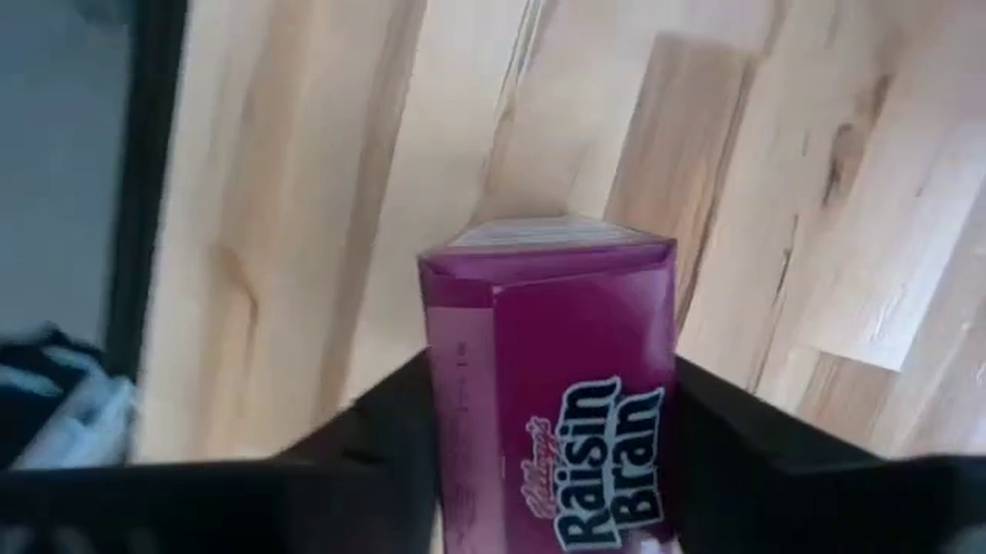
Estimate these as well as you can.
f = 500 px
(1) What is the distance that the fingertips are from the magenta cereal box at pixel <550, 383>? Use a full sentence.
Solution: The gap from the gripper tips to the magenta cereal box is around 37 millimetres.
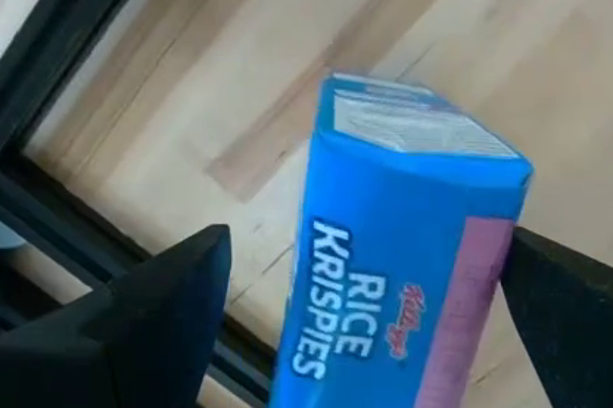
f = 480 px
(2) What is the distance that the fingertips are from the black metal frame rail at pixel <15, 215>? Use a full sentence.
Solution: The gap from the gripper tips to the black metal frame rail at pixel <15, 215> is around 181 millimetres.
